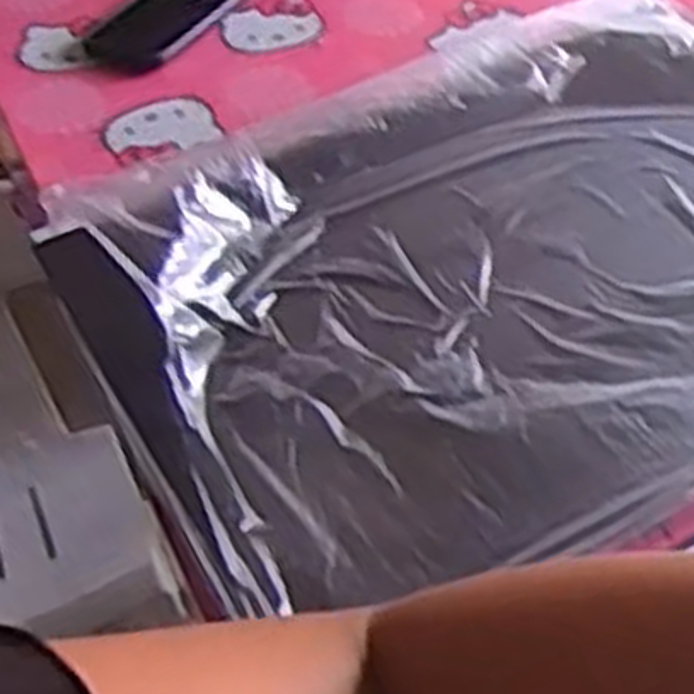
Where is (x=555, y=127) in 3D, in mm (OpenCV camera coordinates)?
(145, -153, 875)

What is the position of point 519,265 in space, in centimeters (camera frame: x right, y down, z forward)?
(10.8, -5.1, 79.5)

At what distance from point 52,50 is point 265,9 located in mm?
169

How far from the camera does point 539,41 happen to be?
919mm

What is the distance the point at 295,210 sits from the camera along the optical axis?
84.3 centimetres

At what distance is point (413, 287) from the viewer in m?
0.79

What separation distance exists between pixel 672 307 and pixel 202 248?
291 millimetres

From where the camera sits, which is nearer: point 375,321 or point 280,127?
point 375,321

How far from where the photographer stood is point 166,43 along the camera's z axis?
1000mm

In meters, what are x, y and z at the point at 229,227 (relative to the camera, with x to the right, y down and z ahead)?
(-0.074, -0.076, 0.816)

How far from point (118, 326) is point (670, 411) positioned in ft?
1.24

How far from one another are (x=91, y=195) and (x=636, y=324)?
35.5 centimetres

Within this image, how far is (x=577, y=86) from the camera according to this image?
2.928 ft

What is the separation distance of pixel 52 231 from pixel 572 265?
0.34 meters

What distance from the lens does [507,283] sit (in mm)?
785

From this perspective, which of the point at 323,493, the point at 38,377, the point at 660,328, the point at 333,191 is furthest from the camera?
the point at 38,377

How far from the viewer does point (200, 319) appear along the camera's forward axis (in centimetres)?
75.4

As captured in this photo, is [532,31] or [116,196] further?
[532,31]

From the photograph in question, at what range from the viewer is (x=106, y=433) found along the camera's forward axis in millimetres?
1501

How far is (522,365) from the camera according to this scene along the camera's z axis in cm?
73.0

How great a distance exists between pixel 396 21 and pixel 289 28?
0.09 metres

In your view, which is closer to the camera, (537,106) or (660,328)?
(660,328)

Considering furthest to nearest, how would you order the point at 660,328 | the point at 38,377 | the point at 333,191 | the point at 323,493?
the point at 38,377 > the point at 333,191 > the point at 660,328 > the point at 323,493
